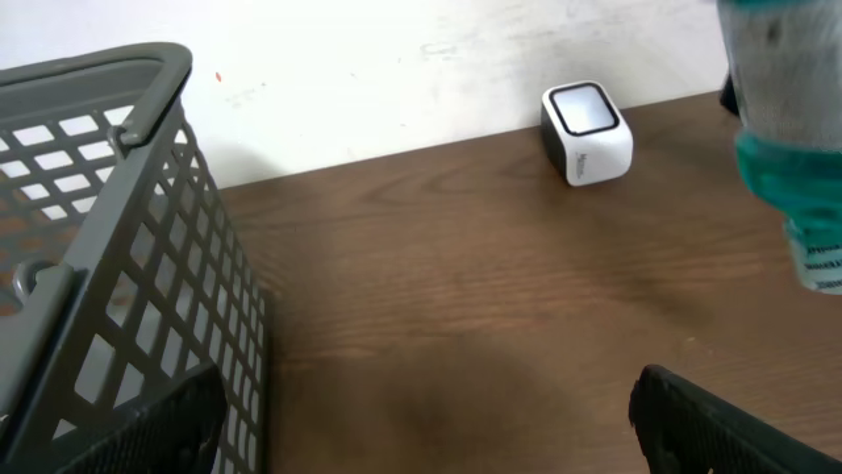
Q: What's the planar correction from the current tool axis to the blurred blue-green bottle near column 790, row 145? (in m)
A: 0.144 m to the right, 0.032 m up.
